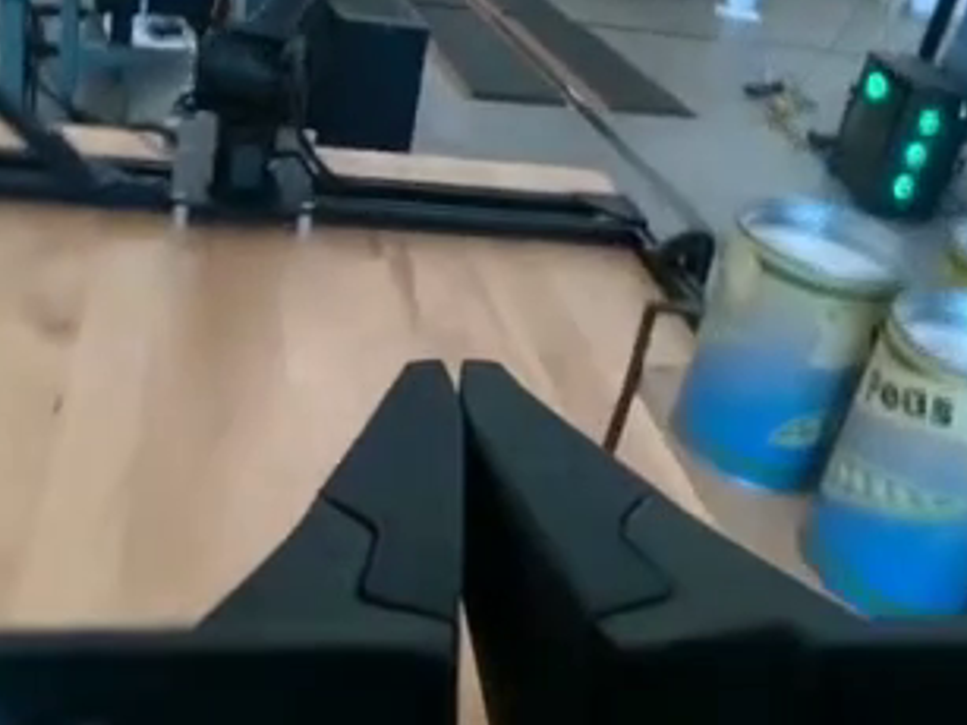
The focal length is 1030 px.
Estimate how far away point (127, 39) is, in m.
3.069
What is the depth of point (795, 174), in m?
3.664
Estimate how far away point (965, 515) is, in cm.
31.2
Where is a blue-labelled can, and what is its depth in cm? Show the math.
Position in the image: (811, 275)
Endpoints: (725, 471), (837, 207)
Span in pixels = √((837 - 725)² + (471 - 207)²) = 287 px
Actual span ≈ 11.1 cm
Depth = focal length · actual span / span in pixels = 1030 · 11.1 / 287 = 39.8 cm
